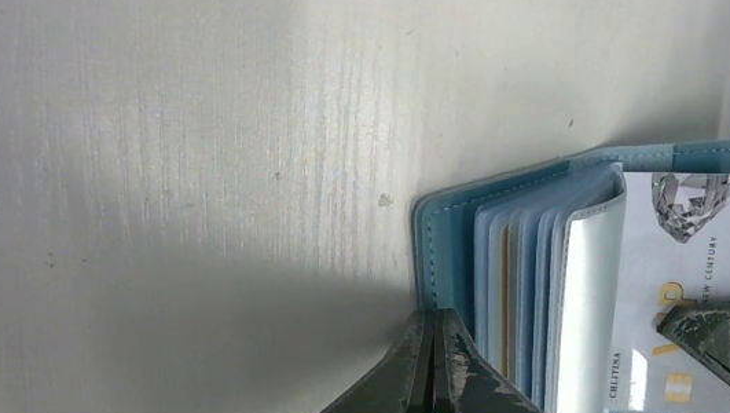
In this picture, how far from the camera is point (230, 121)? approx. 11.4 cm
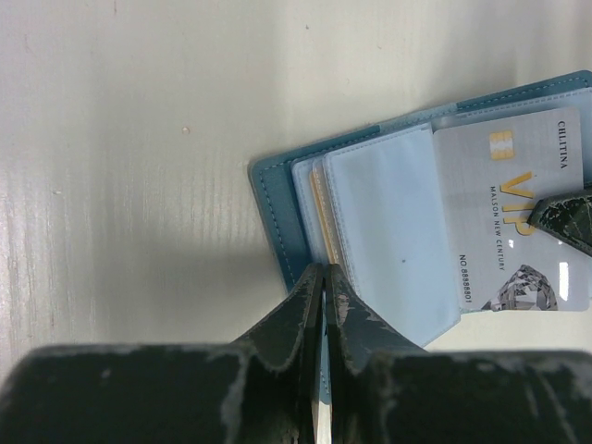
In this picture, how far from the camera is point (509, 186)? approx. 15.7 cm
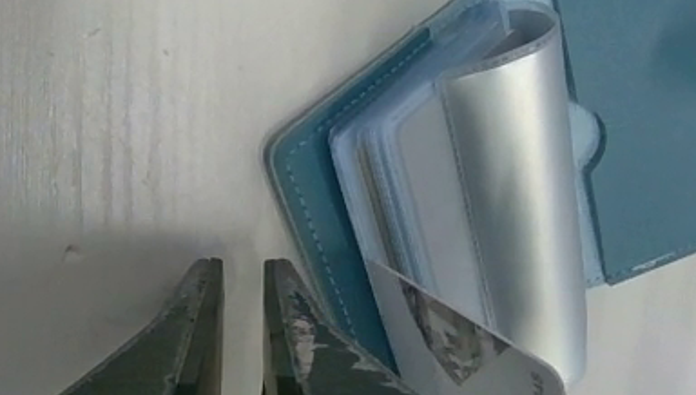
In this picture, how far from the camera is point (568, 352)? approx. 20.4 cm
